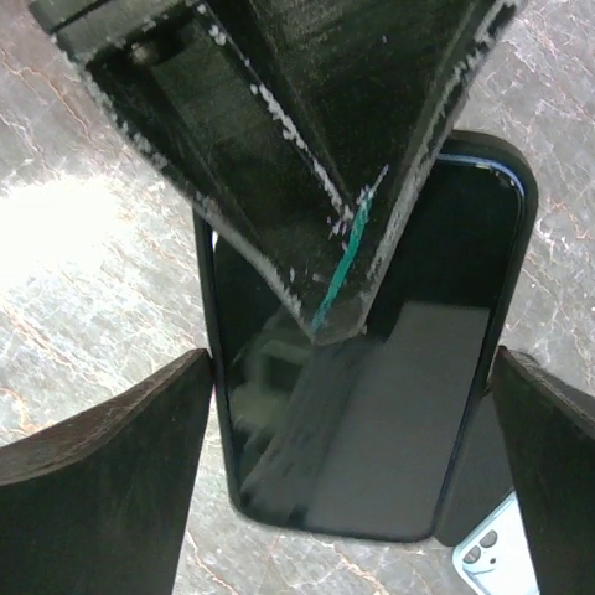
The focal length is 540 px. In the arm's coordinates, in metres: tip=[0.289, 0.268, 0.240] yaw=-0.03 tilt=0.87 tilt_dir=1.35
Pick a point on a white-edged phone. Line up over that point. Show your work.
White-edged phone: at (491, 554)
Going straight down, the gripper lands at: (352, 361)
Gap right in the picture ≈ 0.155 m
Gap up in the picture ≈ -0.191 m
Picture right, in the arm's axes = (cos(yaw), sin(yaw)) = (cos(-0.03), sin(-0.03)) = (1.000, -0.030)
Picture up, in the arm's axes = (-sin(yaw), cos(yaw)) = (0.030, 1.000)
Move = gap right × picture right + gap up × picture up = 0.155 × (1.000, -0.030) + (-0.191) × (0.030, 1.000) = (0.149, -0.196) m
New position = tip + move = (0.289, 0.268) + (0.149, -0.196) = (0.438, 0.072) m
Distance to move = √(0.149² + (-0.196)²) = 0.246 m
Lined up before moving (within 0.02 m)? 0.246 ≥ 0.02, so no
